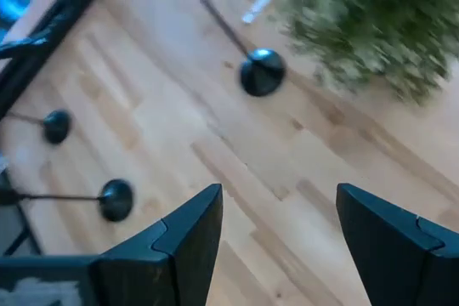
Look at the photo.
Prompt: Starting from the centre of the picture, which direction leads away from the plant at x=398, y=39, right or left?
(A) right
(B) left
Response: B

Prompt: Pushing the plant at x=398, y=39 rightward: does that bring it nearer the image centre?
(A) yes
(B) no
Response: B

